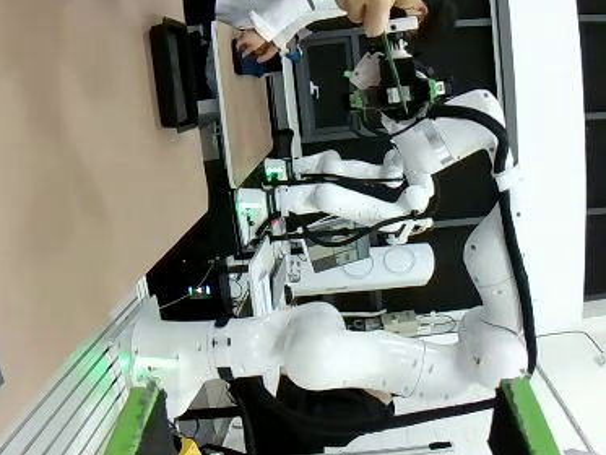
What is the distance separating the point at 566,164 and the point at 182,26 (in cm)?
458.6

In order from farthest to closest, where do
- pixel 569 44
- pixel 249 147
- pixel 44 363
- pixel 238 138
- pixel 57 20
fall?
pixel 569 44 > pixel 249 147 > pixel 238 138 > pixel 57 20 > pixel 44 363

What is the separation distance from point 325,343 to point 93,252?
492 mm

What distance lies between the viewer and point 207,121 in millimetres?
2077

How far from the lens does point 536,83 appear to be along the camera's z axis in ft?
15.165

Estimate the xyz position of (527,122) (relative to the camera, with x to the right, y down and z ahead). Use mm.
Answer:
(1902, -898, 4720)

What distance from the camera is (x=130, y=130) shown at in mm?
778

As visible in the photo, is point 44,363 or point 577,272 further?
point 577,272

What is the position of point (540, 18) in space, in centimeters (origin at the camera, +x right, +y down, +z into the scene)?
(197.2, -176.2, 445.9)

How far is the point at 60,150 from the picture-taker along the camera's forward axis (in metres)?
0.572

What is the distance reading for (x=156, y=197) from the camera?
2.866 feet

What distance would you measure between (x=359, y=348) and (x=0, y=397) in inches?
26.99

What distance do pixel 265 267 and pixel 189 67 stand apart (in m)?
1.497

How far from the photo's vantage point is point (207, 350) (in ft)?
3.414

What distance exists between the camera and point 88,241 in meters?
0.626

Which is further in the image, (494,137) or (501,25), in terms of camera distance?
(501,25)

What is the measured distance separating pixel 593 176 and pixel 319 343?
4.791m

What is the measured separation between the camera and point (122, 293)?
70.3 cm

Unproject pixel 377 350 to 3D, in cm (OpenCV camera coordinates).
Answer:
(12.9, 21.3, 100.2)

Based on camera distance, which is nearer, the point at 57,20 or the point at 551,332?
the point at 57,20

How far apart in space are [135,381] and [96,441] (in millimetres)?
170

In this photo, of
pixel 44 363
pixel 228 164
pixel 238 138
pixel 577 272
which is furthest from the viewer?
pixel 577 272

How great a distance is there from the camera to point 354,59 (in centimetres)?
477.8
